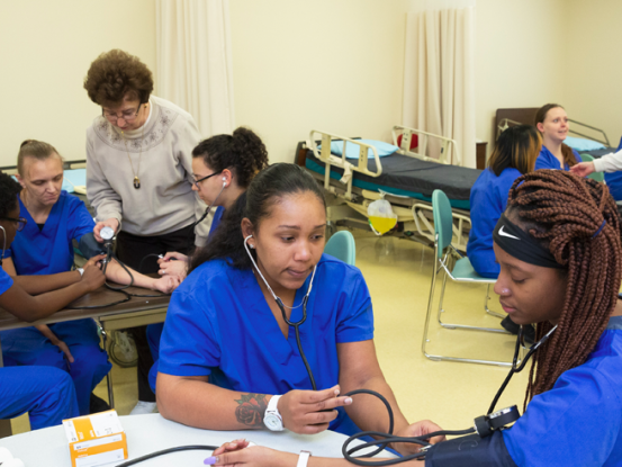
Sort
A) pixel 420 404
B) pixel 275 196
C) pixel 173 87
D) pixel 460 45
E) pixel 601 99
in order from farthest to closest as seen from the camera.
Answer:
pixel 601 99 > pixel 460 45 > pixel 173 87 > pixel 420 404 > pixel 275 196

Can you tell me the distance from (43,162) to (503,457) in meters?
1.84

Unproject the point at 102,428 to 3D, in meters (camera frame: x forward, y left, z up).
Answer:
(1.06, 0.37, -0.35)

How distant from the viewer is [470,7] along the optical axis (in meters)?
5.07

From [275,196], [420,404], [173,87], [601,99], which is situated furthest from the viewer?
[601,99]

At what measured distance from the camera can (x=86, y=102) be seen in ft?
13.4

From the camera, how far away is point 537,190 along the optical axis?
92 cm

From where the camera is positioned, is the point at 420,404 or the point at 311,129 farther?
the point at 311,129

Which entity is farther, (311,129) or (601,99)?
(601,99)

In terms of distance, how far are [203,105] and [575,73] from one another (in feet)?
17.9

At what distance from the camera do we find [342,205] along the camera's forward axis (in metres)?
5.49

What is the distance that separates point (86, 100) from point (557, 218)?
3852 mm

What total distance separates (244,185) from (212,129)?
6.15 feet

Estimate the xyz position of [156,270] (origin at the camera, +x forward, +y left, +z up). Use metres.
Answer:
(2.50, 0.65, -0.16)

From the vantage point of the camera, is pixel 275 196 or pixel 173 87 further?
pixel 173 87

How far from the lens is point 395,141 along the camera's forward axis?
554 centimetres

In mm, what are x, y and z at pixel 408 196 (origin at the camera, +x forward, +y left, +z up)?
(4188, -692, 263)

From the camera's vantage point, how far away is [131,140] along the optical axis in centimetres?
233

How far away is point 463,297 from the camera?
3.83 metres

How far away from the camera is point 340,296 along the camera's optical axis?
4.37 ft

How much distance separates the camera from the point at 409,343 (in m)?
3.12

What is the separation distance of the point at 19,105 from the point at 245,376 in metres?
3.33

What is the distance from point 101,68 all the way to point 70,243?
27.0 inches
